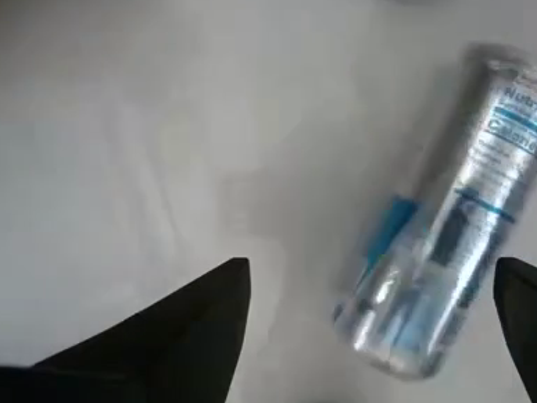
Seen from the camera, the toppled blue-labelled can near (455, 221) lies at a depth of 17.2 cm.
Measured against the claw, the toppled blue-labelled can near (455, 221) lies right.
